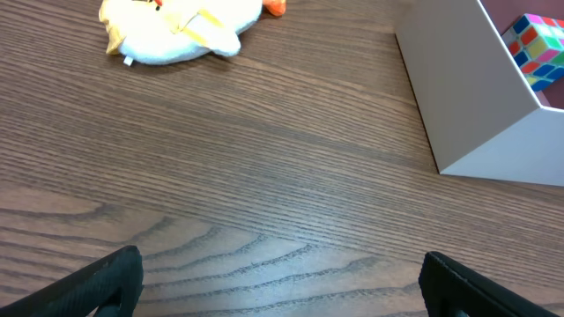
**right or left: which way should the colour cube located at <533, 39> be moved, in this photo, to come into line with the gripper?**
left

**If the fingertips moved straight toward the white duck toy located at <163, 31> and could travel 47cm, would they fall short of it?**
no

